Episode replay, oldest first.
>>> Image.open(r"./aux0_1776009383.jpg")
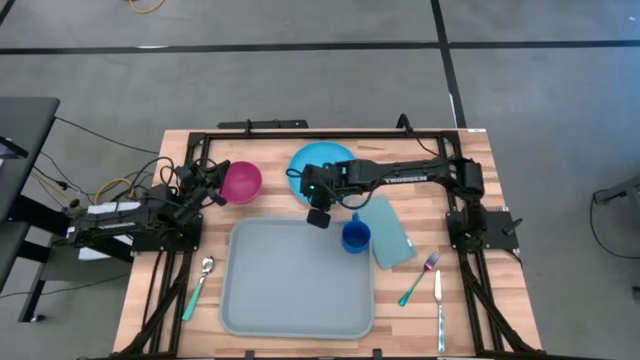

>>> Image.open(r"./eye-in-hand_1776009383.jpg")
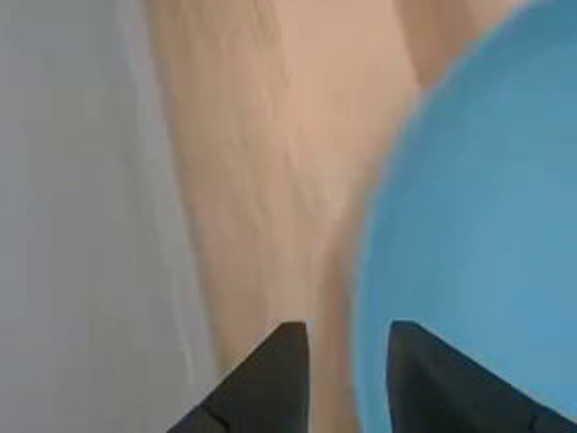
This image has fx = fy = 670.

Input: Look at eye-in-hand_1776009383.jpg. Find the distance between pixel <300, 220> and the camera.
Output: 23.2 cm
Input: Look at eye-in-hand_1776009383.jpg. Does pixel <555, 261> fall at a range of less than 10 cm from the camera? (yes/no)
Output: no
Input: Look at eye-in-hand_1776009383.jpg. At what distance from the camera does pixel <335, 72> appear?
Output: 24.2 cm
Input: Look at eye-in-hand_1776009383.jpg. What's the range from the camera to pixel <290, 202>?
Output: 23.3 cm
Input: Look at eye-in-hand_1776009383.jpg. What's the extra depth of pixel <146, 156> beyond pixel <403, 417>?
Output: 13.5 cm
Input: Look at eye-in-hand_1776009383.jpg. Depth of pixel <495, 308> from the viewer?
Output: 23.0 cm
